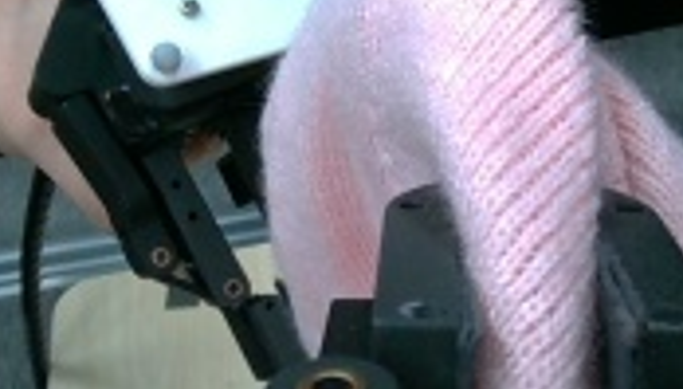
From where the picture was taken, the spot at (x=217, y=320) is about 55 centimetres away.
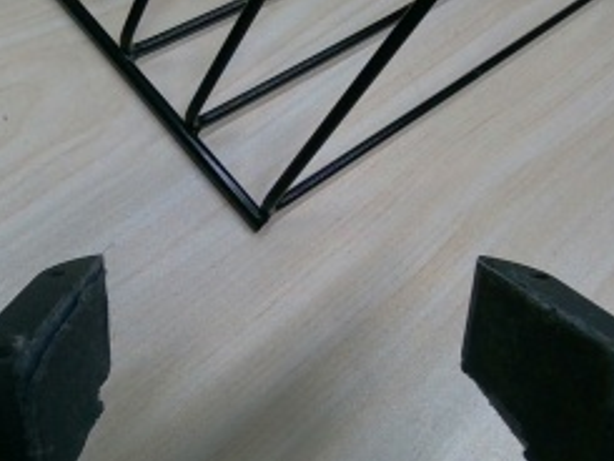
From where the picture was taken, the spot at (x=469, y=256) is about 16 centimetres away.
